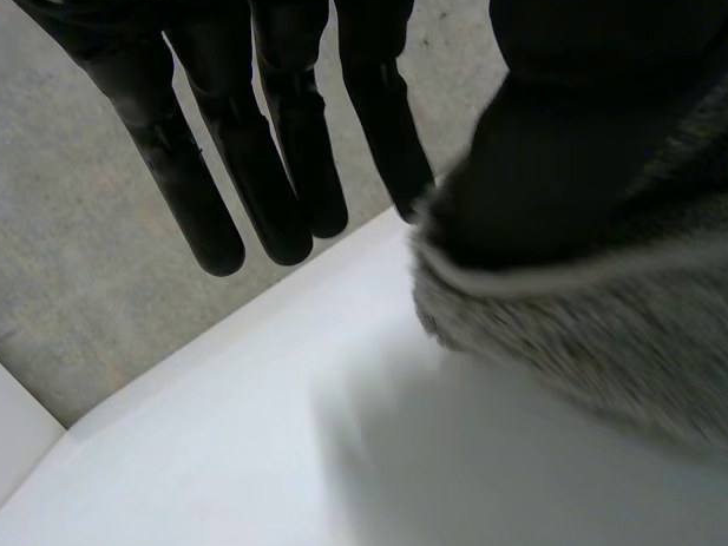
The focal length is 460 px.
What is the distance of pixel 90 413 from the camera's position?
59.1cm

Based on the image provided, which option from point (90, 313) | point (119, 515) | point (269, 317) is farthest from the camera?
point (90, 313)

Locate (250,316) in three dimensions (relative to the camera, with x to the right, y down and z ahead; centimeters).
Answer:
(-13.5, 5.2, 55.2)

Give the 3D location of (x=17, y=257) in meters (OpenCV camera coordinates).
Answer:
(-0.421, -0.019, 0.556)

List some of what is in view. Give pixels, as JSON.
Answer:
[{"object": "towel", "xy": [597, 335]}]

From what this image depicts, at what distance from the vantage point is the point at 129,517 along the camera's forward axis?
291 mm

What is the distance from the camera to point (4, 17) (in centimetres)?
50.8

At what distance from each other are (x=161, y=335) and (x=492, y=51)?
576mm

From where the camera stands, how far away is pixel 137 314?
0.595m

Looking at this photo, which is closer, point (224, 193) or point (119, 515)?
point (119, 515)

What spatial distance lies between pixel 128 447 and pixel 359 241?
325mm

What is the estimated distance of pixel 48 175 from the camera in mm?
545

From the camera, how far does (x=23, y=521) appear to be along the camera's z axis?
1.264 feet

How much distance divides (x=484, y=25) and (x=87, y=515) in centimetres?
67.0

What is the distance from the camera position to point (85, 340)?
1.935 feet

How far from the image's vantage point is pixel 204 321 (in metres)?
0.611

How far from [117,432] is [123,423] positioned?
0.013m

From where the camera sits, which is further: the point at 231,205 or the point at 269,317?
the point at 231,205
